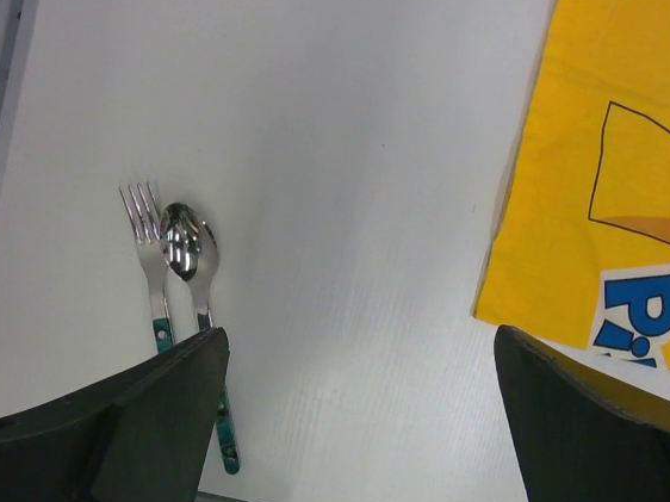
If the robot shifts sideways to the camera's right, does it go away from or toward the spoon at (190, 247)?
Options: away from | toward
away from
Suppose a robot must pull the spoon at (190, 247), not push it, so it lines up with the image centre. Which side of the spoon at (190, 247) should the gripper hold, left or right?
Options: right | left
right
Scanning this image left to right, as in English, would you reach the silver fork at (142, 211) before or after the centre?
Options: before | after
before
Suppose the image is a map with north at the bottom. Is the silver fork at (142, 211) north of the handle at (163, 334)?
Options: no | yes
no
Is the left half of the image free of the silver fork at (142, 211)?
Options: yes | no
no
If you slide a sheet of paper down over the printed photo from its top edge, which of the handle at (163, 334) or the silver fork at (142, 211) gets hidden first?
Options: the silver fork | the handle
the silver fork
